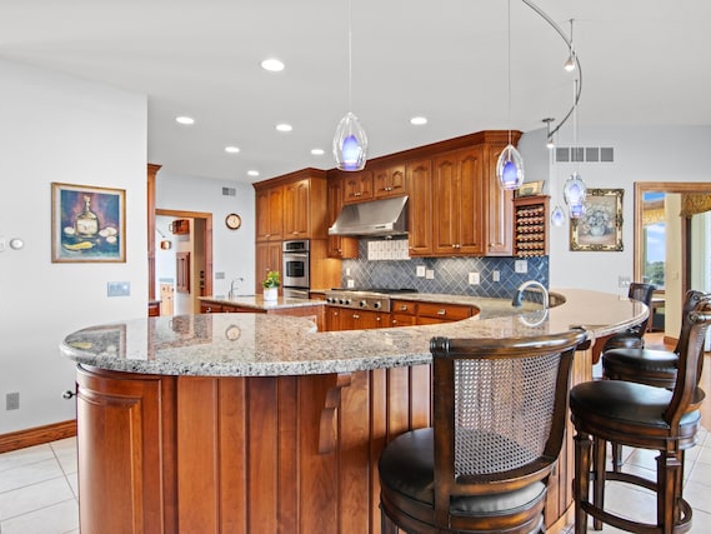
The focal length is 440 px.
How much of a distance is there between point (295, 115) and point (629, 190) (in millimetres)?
3423

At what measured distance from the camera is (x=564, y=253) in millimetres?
4479

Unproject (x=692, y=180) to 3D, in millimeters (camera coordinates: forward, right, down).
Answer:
(4478, 3437, -878)

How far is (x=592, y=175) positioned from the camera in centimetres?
453

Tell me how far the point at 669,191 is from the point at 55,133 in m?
5.56

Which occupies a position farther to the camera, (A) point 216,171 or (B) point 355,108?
(A) point 216,171

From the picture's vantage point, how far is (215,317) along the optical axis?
2438mm

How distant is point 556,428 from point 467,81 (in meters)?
2.83

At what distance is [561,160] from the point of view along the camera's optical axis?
4514 mm

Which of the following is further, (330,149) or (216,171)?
(216,171)

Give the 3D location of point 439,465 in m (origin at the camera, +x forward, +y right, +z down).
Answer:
(1.04, 0.20, 0.47)

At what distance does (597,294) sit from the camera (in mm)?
3242

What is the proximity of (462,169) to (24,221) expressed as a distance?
12.7 ft

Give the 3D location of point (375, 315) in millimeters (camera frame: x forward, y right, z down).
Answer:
(5141, 233, 564)

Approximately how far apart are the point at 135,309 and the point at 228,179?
12.6 feet

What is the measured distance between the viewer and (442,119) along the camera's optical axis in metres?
4.18

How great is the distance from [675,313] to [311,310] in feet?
19.2

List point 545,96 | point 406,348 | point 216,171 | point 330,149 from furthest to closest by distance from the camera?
point 216,171 > point 330,149 > point 545,96 > point 406,348

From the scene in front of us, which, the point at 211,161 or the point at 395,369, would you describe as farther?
the point at 211,161

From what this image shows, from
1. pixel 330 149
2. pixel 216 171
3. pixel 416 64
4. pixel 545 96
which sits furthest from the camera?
pixel 216 171

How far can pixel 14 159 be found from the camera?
10.3 ft

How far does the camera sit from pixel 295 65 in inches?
122

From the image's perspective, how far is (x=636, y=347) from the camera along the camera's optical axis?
3.07 m
